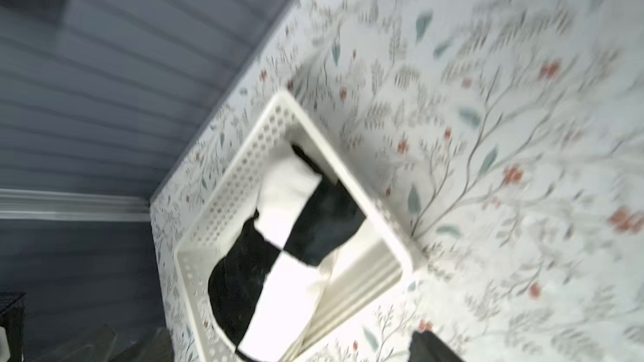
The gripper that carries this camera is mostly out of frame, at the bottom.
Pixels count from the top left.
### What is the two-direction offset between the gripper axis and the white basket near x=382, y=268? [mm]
right 102 millimetres / down 156 millimetres

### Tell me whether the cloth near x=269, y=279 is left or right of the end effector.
left

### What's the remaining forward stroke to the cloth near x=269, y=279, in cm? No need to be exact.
18 centimetres

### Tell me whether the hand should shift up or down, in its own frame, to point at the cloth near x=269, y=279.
down

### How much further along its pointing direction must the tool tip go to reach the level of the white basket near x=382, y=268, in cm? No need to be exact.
21 centimetres

